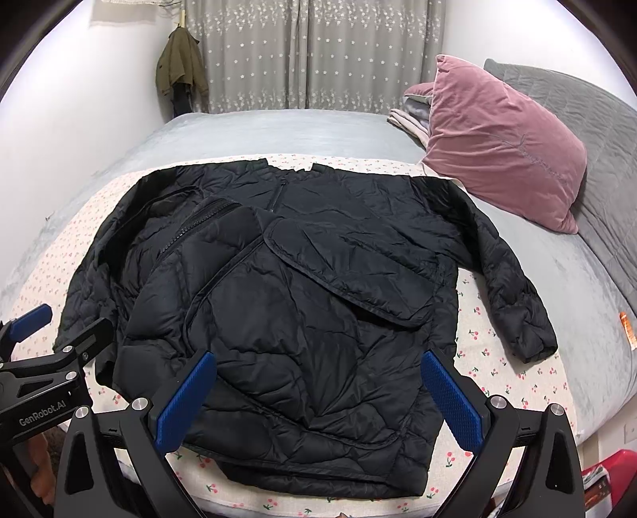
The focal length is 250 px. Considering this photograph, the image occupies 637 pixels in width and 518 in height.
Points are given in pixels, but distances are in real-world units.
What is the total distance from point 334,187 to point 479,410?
0.496 meters

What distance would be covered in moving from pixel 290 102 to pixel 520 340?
2.736 meters

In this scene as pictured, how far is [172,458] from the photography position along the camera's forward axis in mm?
167

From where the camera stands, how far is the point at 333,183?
50.7 cm

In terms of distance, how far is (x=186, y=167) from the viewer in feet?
1.541

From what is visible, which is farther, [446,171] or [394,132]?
[394,132]

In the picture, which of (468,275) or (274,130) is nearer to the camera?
(468,275)

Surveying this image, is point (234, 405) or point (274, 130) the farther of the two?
point (274, 130)

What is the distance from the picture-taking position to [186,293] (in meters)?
0.162

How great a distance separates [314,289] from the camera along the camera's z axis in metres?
0.229

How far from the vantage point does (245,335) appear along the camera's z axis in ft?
0.552

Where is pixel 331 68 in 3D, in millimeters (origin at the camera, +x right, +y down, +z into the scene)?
(127, -2162, 1816)

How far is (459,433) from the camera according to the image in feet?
0.205

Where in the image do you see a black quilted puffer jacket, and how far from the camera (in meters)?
(303,303), 0.213 meters

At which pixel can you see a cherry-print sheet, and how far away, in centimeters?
[494,367], 24.2 centimeters

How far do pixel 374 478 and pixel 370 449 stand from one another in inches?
1.14

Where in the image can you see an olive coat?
(179,68)

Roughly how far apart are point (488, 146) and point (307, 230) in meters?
0.589

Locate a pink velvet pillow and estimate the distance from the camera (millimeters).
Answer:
(506, 144), 434 millimeters

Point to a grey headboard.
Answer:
[589,116]

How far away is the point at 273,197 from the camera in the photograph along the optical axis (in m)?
0.454

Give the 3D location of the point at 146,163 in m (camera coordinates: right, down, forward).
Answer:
(-0.703, -0.469, 0.730)

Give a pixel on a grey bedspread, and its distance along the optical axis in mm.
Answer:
(279, 132), 900 mm
